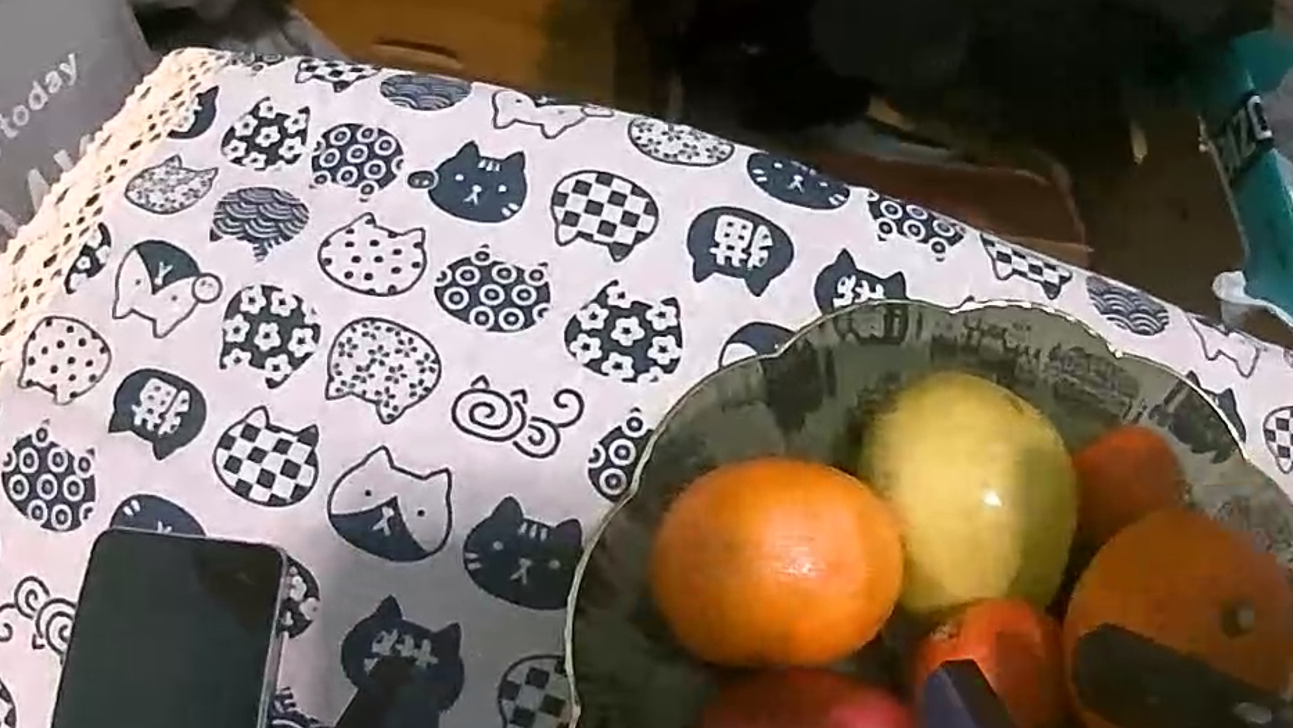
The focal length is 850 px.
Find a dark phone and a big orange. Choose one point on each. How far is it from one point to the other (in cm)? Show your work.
Dark phone: at (173, 646), depth ≈ 22.8 cm
Big orange: at (773, 565), depth ≈ 19.9 cm
Offset across the image ≈ 18.3 cm
Depth offset = 22.8 - 19.9 = 2.9 cm
Total distance = √(offset across the image² + depth offset²) = √(18.3² + 2.9²) = 18.5 cm
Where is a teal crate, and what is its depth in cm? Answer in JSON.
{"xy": [1282, 271], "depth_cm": 40.1}
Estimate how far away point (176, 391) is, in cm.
27.3
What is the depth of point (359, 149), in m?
0.319
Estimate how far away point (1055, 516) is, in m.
0.230
